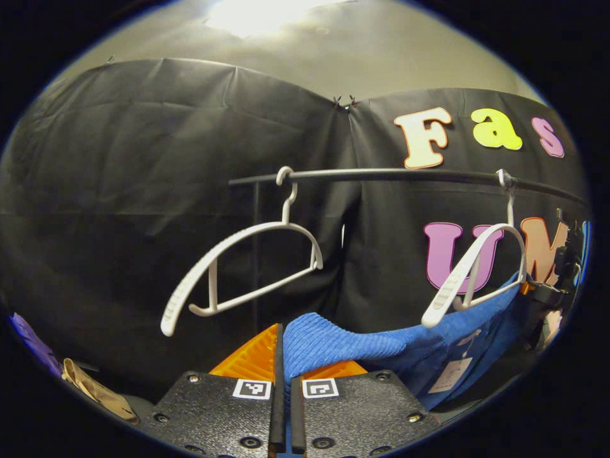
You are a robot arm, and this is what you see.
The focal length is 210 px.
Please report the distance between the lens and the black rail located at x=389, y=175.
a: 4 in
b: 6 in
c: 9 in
c
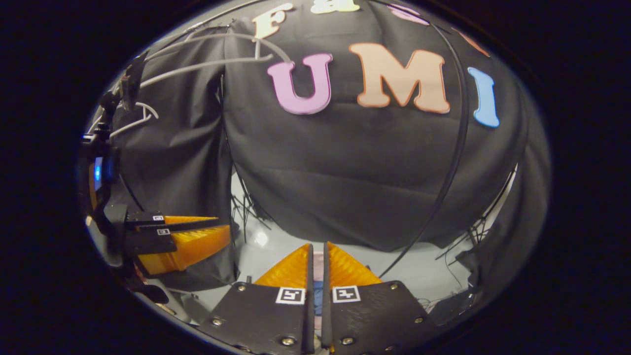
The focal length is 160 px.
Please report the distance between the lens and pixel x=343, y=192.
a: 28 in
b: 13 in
a
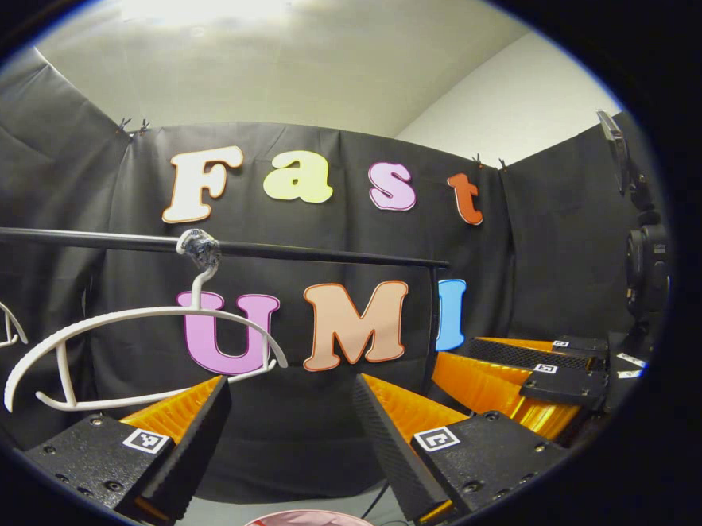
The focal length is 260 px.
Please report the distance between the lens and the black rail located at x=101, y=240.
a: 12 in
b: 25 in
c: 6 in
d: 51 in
c
